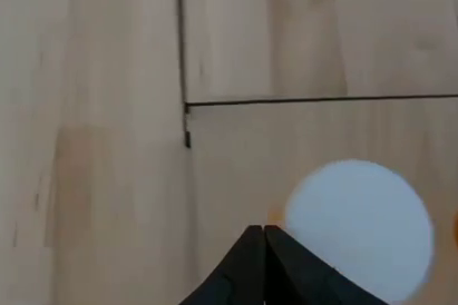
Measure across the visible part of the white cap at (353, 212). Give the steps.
Physical span ≈ 4.2 cm
Endpoints: (307, 178), (428, 267)
Apparent span = sqrt((428 - 307)^2 + (267 - 178)^2) = 150 px
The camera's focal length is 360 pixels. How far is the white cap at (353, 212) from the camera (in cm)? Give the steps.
Distance = focal length * physical span / apparent span = 360 * 4.2 / 150 = 10.1 cm
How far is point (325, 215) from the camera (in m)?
0.103
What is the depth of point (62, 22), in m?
0.236
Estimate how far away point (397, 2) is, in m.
0.269
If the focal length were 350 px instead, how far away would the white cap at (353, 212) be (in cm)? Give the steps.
Distance = focal length * physical span / apparent span = 350 * 4.2 / 150 = 9.8 cm
